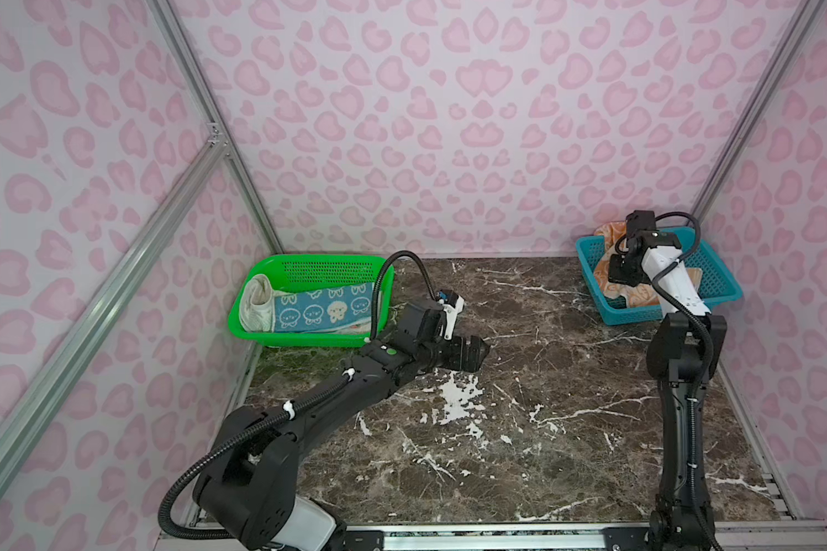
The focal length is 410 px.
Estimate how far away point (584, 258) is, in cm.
108.3
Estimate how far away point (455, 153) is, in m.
1.021
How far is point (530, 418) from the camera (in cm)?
91.5
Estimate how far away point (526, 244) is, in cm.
124.0
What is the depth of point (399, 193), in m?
1.103
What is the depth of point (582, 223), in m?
1.182
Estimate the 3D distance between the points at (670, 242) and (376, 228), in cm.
75.9
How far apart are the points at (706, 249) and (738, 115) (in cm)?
33.3
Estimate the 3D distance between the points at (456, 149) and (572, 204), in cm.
35.7
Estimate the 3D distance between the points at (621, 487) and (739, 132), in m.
0.828
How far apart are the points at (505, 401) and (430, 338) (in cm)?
34.2
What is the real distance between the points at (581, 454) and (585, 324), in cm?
34.0
